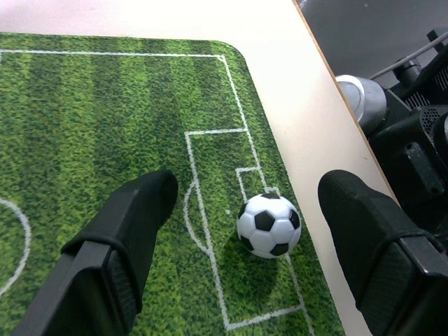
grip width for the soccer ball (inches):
0.8
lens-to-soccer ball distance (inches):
3.4
